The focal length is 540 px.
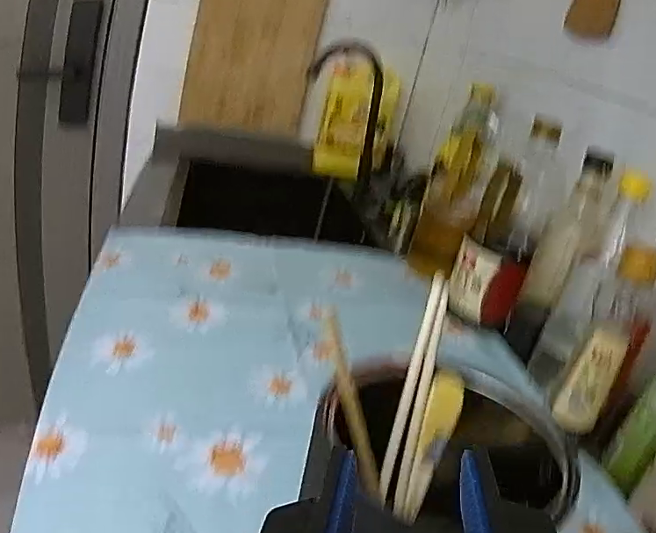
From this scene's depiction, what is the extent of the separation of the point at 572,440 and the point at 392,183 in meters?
0.670

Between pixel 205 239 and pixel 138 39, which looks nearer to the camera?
pixel 205 239

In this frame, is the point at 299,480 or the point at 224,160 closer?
the point at 299,480

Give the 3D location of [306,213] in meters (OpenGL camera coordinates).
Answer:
(-0.046, 0.111, -1.146)

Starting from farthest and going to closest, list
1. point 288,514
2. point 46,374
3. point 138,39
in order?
1. point 46,374
2. point 138,39
3. point 288,514

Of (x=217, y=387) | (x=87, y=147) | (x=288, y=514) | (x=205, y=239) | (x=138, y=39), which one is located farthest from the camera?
(x=87, y=147)

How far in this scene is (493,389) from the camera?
236 millimetres

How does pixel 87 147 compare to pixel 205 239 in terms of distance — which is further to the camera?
pixel 87 147

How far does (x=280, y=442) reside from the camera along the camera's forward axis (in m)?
0.400

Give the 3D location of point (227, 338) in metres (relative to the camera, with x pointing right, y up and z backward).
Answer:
(-0.097, -0.067, -0.514)

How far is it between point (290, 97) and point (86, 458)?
0.910 m

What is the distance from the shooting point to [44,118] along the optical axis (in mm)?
1055

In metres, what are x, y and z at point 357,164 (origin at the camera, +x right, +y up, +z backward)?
(0.059, 0.213, -1.120)

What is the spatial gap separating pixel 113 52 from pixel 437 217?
0.786 meters

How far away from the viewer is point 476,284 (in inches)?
23.94

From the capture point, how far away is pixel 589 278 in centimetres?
46.9

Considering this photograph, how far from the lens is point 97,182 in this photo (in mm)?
1141

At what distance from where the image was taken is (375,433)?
231mm

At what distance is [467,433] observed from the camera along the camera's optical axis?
0.239 metres

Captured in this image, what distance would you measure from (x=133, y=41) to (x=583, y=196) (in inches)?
36.68

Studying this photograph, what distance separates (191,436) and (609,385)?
1.133ft

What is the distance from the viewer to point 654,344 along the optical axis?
1.289 ft

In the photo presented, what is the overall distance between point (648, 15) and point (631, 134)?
0.486ft
